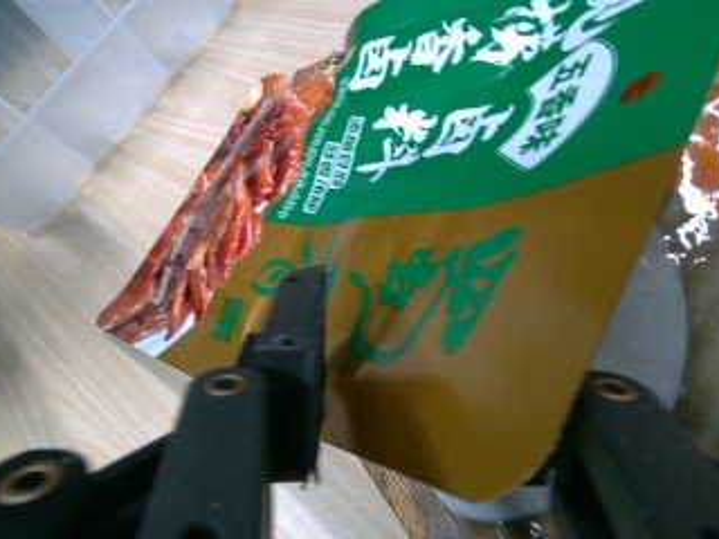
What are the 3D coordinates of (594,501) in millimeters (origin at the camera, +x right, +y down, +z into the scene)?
(31, 30, 65)

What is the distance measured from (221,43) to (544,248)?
296 mm

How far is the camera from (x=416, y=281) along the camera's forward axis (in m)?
0.113

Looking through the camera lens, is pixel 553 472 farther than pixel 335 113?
No

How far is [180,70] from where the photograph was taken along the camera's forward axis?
0.314 metres

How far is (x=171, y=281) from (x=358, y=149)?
9.9 cm

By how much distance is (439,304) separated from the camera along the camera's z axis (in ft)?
0.346

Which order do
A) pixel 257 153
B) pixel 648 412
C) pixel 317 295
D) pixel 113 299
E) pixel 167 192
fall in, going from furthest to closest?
pixel 167 192 → pixel 113 299 → pixel 257 153 → pixel 317 295 → pixel 648 412

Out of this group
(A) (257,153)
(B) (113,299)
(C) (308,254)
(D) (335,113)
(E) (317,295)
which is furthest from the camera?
(B) (113,299)

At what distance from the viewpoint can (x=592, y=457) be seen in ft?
0.207

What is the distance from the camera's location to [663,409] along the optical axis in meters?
0.066

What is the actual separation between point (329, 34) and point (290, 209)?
0.153m

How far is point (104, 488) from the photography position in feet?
0.198

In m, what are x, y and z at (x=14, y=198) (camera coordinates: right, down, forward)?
(-0.195, -0.040, 0.267)

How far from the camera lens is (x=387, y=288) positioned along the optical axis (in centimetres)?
11.4

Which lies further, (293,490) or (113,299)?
(113,299)

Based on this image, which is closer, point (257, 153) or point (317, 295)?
point (317, 295)

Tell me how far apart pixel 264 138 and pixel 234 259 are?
5.8 centimetres

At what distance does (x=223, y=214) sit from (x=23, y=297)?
0.157 metres

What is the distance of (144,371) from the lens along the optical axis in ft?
0.665

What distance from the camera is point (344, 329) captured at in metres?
0.101

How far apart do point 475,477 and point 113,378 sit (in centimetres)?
18.6

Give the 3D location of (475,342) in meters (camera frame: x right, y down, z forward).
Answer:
(0.018, 0.011, 0.077)
